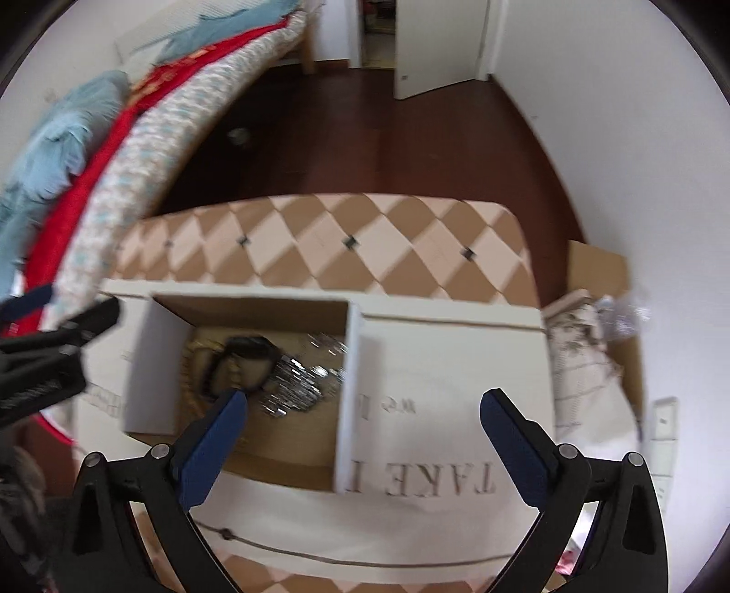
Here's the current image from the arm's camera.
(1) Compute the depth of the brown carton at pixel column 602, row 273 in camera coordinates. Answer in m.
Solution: 0.501
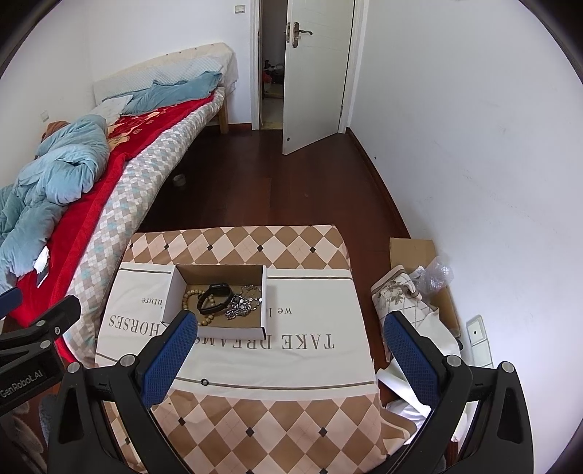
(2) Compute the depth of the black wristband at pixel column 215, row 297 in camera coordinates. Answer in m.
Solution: 0.436
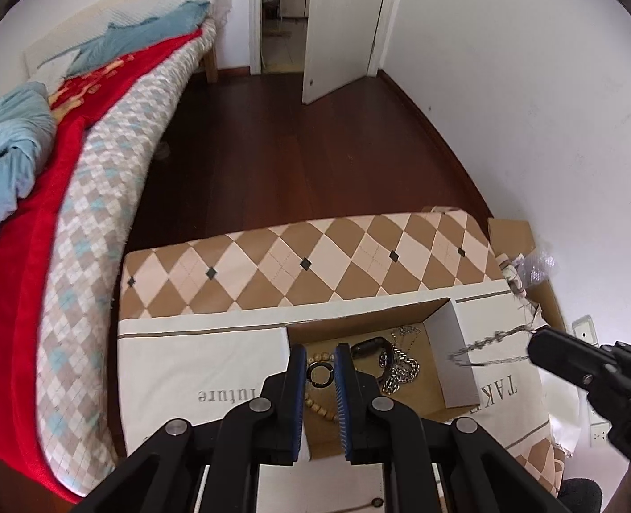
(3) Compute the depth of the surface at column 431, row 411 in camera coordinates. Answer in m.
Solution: 0.263
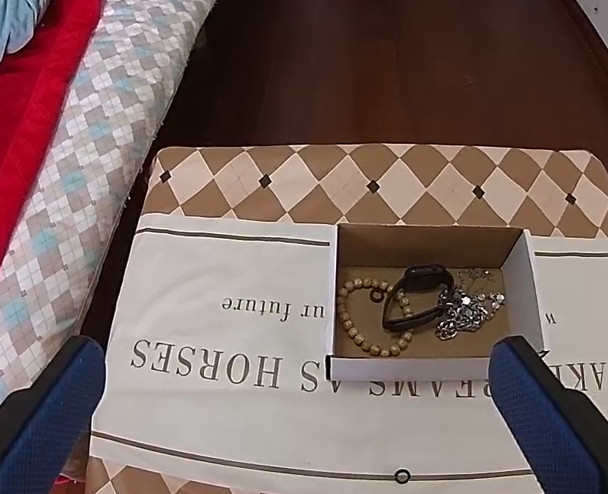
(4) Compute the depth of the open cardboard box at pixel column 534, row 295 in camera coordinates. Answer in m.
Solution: 0.367
